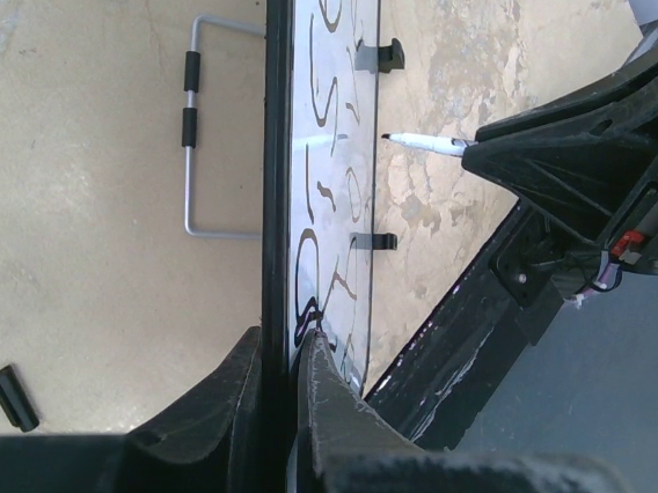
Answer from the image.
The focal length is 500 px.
Which object, the spot at (x=236, y=287) or the spot at (x=278, y=416), has more distance to the camera?
Answer:
Measured from the camera, the farther of the spot at (x=236, y=287) and the spot at (x=278, y=416) is the spot at (x=236, y=287).
Is the spot at (x=497, y=198) farther from the camera than the spot at (x=68, y=323), or is it the other way around?
Answer:
Of the two, the spot at (x=497, y=198) and the spot at (x=68, y=323), the farther is the spot at (x=497, y=198).
From the camera, how far is the spot at (x=161, y=203)?
Answer:
In camera coordinates, the spot at (x=161, y=203) has a depth of 13.3 inches.
How far away does the spot at (x=446, y=319) sit from the point where this was shot?
Answer:
The spot at (x=446, y=319) sits 18.5 inches from the camera.
Between the spot at (x=161, y=203) and the spot at (x=236, y=287), what's the distance?
Answer:
A straight line from the spot at (x=161, y=203) to the spot at (x=236, y=287) would be 3.2 inches long.
Let me check the distance from the spot at (x=278, y=416) to the spot at (x=497, y=198).
Answer:
The estimated distance from the spot at (x=497, y=198) to the spot at (x=278, y=416) is 17.3 inches.
